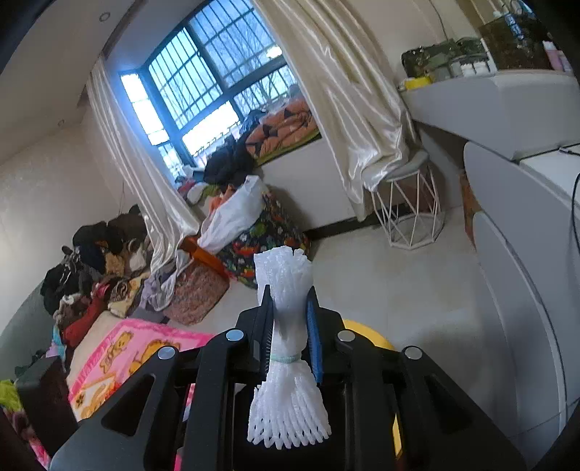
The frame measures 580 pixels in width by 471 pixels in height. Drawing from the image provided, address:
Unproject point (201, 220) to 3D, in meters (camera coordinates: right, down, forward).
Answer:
(-0.754, -0.143, 1.817)

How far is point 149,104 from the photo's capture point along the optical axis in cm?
203.8

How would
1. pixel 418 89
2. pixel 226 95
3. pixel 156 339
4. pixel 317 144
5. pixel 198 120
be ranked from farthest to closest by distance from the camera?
pixel 198 120 > pixel 226 95 > pixel 317 144 > pixel 418 89 > pixel 156 339

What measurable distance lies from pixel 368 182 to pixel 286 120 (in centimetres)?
63.0

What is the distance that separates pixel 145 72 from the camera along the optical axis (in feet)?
5.982

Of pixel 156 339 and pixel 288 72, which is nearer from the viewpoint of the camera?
pixel 156 339

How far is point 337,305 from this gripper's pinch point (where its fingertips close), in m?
0.954

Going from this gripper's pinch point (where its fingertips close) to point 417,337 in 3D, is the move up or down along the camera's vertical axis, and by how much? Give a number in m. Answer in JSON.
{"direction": "down", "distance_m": 0.327}

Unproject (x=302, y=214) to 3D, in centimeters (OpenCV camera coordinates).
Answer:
(9.7, -15.9, 152.5)

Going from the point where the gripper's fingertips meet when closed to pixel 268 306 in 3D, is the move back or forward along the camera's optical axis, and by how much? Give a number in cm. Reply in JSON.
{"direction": "back", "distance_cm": 2.5}

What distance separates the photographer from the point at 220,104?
76.34 inches

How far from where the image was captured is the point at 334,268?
49.38 inches

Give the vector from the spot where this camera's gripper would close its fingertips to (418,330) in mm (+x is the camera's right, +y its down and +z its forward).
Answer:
(480, 310, 544)

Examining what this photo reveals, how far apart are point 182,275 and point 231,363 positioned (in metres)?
1.543

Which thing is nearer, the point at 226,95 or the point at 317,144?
the point at 317,144

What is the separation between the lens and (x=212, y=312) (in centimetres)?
146.5

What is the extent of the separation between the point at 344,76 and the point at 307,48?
25.6cm

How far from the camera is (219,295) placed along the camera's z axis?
157.6 cm

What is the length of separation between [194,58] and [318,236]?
2.340 m

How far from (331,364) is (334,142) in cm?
113.0

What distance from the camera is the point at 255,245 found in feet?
3.875

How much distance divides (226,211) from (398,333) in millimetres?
1001

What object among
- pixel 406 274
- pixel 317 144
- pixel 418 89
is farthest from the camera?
pixel 317 144

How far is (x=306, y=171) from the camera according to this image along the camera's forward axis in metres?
1.322

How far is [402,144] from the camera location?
2.673 ft

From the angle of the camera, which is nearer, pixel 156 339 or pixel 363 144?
pixel 156 339

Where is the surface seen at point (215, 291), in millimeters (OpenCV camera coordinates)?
(-541, 401, 1558)
